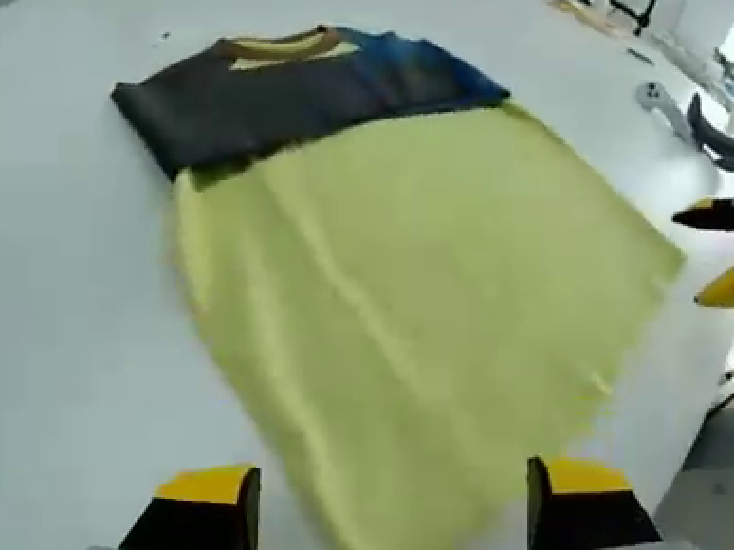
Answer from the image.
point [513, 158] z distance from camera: 12 in
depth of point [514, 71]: 18 in
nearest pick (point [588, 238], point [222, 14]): Point [588, 238]
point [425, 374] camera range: 7 in
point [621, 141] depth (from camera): 16 in
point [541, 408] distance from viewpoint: 7 in
